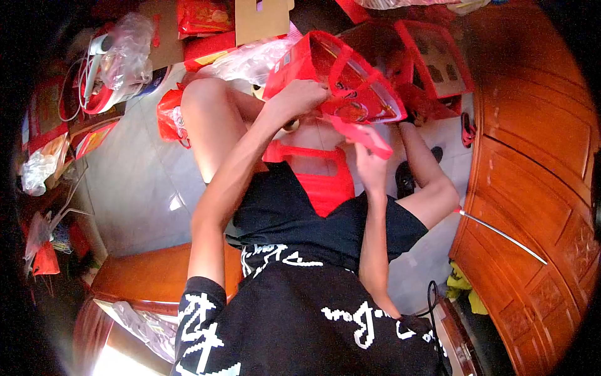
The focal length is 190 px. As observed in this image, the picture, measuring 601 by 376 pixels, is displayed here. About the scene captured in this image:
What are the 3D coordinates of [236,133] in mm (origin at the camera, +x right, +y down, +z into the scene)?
(-138, -114, 321)

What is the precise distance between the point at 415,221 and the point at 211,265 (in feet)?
1.739

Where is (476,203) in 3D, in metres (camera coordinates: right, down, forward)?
(1.279, 0.057, 1.100)

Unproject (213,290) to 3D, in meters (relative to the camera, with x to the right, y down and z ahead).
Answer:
(-0.133, 0.128, 0.214)

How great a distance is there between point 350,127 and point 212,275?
36.8 cm

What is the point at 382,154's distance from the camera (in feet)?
1.196

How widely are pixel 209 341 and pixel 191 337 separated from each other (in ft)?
0.082

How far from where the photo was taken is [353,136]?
14.77 inches

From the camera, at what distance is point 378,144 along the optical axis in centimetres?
36.7

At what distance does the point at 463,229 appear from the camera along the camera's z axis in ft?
4.252

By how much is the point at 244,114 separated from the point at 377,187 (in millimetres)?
322

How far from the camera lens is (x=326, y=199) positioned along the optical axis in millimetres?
592

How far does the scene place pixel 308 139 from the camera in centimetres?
81.5

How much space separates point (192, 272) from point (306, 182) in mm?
407

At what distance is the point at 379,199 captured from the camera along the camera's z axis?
14.96 inches

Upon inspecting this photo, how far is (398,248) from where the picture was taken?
1.739ft

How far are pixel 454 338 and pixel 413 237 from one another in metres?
6.167

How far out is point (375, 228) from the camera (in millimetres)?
394
